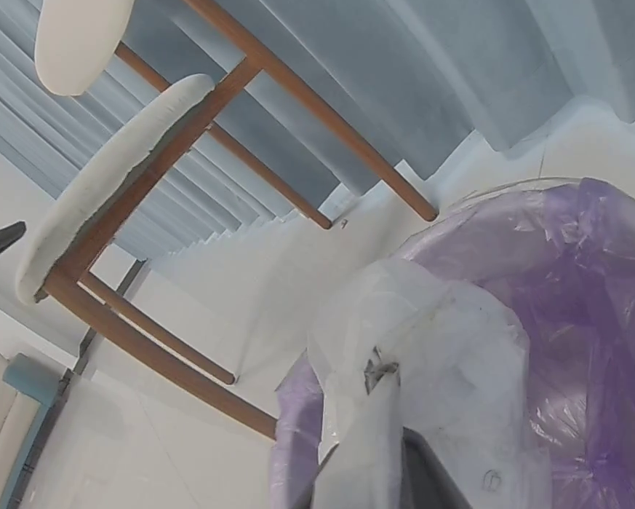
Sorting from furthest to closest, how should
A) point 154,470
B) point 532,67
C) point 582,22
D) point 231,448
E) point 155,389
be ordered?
1. point 155,389
2. point 154,470
3. point 231,448
4. point 532,67
5. point 582,22

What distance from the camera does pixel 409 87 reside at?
56.2 centimetres

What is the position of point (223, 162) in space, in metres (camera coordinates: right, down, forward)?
(-0.262, -0.251, 1.028)

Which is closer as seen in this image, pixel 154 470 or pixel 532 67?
pixel 532 67

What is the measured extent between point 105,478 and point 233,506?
3.031ft

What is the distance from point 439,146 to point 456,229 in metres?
0.473

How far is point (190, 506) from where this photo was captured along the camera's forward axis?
67.8cm

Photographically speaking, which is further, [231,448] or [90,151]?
[90,151]

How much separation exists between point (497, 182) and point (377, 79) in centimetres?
25.0

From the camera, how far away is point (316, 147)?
75.7cm

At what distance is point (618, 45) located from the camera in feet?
0.972

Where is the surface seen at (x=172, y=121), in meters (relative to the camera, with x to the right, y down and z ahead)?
(-0.165, -0.146, 0.404)

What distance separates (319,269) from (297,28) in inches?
18.97

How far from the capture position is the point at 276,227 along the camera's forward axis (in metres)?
1.178

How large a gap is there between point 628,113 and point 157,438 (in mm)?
1271

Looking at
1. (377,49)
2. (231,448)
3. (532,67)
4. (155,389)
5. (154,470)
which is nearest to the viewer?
(532,67)

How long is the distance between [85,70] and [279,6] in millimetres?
405

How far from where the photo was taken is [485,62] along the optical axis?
434 millimetres

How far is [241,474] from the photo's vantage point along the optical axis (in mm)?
619

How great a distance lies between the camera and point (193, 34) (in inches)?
24.84

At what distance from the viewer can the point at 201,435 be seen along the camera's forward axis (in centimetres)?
81.1

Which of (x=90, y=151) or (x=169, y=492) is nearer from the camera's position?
(x=169, y=492)

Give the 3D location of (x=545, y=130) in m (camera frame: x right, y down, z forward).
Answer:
(0.345, -0.192, 0.494)
